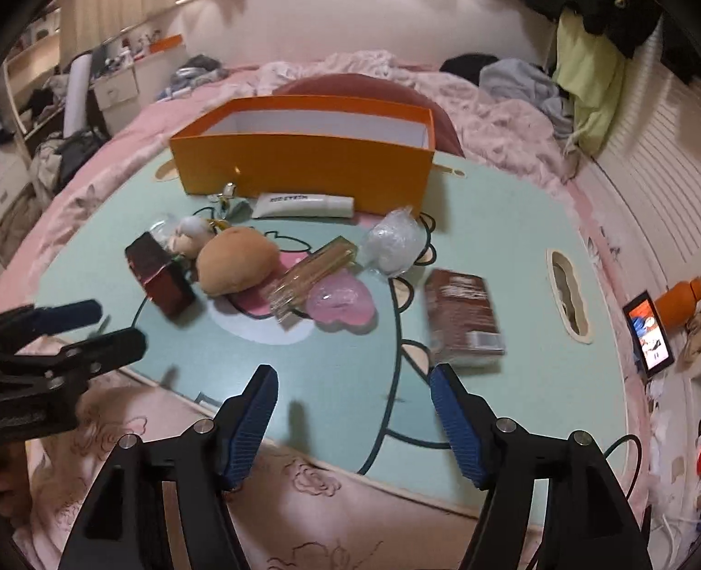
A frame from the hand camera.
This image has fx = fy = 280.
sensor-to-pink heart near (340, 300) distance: 17 cm.
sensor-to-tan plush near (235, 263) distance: 16 cm.
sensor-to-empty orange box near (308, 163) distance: 20 cm.
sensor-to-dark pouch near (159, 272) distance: 14 cm.
